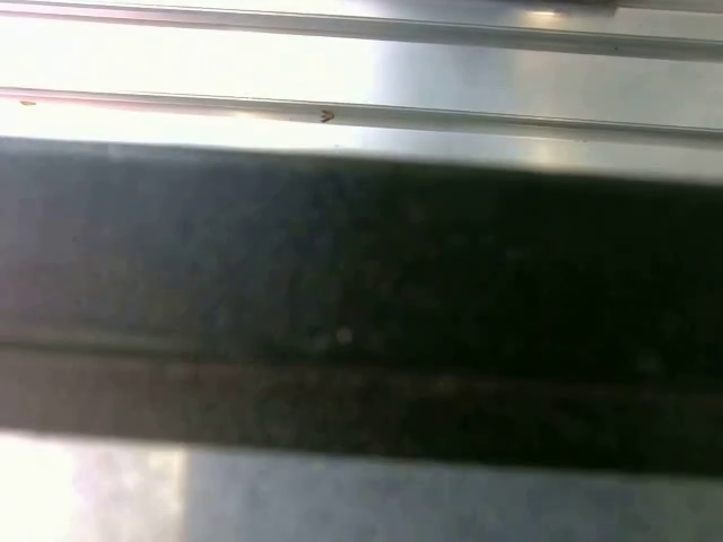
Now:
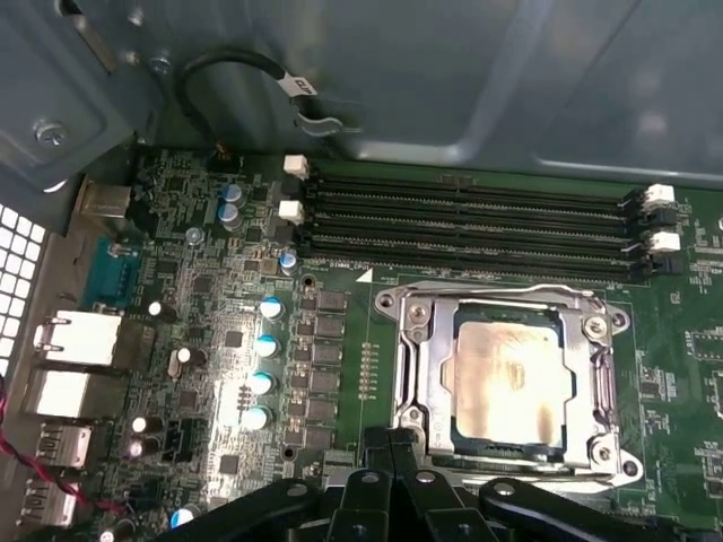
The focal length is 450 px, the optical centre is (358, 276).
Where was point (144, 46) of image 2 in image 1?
out of view
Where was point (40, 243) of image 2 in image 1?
out of view
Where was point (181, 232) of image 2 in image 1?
out of view
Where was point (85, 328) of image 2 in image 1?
out of view
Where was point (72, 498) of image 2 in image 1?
out of view
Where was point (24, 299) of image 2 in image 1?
out of view
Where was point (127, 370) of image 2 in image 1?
out of view
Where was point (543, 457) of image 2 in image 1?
out of view
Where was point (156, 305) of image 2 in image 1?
out of view
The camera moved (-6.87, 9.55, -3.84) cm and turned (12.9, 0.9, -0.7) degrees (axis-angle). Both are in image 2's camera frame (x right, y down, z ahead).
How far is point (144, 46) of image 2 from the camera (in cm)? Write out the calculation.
Same point in image 1: out of view, so can't triangulate
Depth ~ 13.9 cm
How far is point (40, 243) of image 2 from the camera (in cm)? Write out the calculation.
Same point in image 1: out of view, so can't triangulate
Depth ~ 14.5 cm
